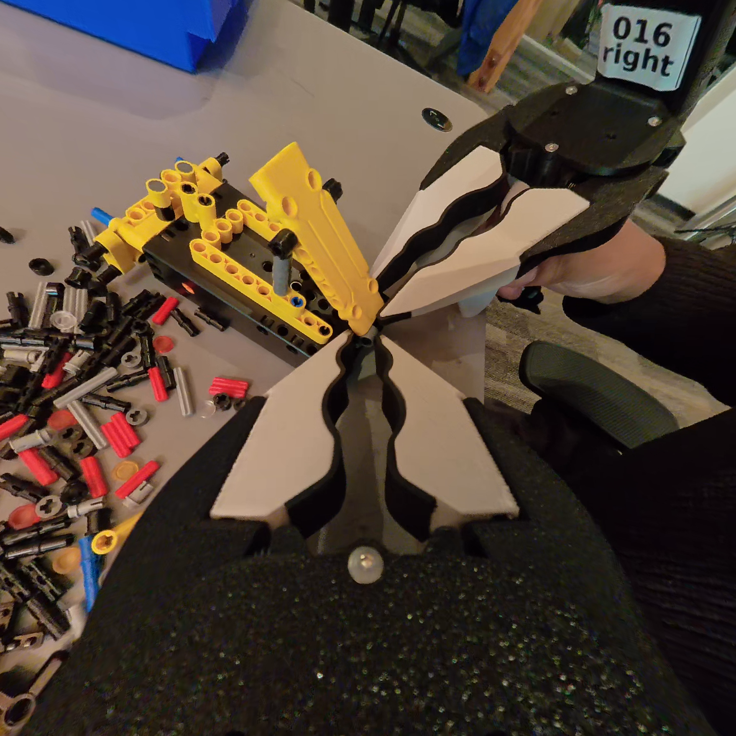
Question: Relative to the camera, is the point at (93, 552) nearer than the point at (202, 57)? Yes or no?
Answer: Yes.

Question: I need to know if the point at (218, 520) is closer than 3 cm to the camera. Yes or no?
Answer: No.

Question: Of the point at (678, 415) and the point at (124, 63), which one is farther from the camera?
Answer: The point at (678, 415).

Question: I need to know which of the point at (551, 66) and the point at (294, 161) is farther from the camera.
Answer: The point at (551, 66).

